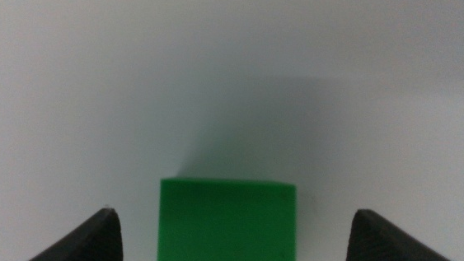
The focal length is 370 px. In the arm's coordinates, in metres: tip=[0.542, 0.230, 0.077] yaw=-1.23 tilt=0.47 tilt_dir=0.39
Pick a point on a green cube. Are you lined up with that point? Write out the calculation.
Green cube: at (227, 231)
Going straight down, the gripper lands at: (232, 230)
Error right in the picture ≈ -0.002 m
Error up in the picture ≈ 0.000 m
Picture right, in the arm's axes = (cos(yaw), sin(yaw)) = (cos(-1.23), sin(-1.23)) = (0.334, -0.942)
Picture up, in the arm's axes = (-sin(yaw), cos(yaw)) = (0.942, 0.334)
Move = error right * picture right + error up * picture up = -0.002 * (0.334, -0.942) + 0.000 * (0.942, 0.334) = (-0.001, 0.002) m
New position = tip + move = (0.542, 0.230) + (-0.001, 0.002) = (0.541, 0.232) m
Distance to move = sqrt((-0.001)^2 + 0.002^2) = 0.002 m
Lined up (within 0.02 m)? 0.002 < 0.02, so yes
